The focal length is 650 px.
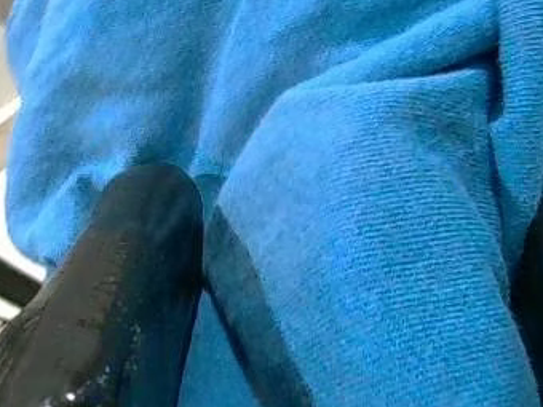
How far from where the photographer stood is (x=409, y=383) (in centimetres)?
6.6

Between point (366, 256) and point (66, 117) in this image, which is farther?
point (66, 117)

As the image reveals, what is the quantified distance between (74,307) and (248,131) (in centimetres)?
4.1

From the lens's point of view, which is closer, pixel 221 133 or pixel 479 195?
pixel 479 195

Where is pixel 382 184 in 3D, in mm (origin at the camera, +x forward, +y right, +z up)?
(73, 13, 2)

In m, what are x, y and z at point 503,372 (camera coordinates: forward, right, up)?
(0.066, 0.024, -0.017)

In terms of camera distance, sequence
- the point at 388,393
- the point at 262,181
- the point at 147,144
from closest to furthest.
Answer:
the point at 388,393 → the point at 262,181 → the point at 147,144

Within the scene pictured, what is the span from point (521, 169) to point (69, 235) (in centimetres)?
7.2

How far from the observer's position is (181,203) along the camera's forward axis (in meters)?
0.09

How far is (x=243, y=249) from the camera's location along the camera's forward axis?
8.7cm

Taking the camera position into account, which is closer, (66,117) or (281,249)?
(281,249)

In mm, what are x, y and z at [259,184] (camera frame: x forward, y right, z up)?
(87, -1, 3)

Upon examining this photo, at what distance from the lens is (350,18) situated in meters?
0.09

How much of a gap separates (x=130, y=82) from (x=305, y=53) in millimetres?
33

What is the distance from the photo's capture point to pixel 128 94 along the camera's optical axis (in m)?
0.11

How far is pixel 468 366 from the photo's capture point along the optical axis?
0.215 ft

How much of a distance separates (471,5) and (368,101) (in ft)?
0.07

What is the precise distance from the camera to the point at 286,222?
8.0cm

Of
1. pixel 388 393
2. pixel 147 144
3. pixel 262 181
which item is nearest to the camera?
pixel 388 393

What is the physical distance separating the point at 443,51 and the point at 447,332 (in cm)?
3.7

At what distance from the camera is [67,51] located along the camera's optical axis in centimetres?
11.2

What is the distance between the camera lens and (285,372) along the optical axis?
7.8cm
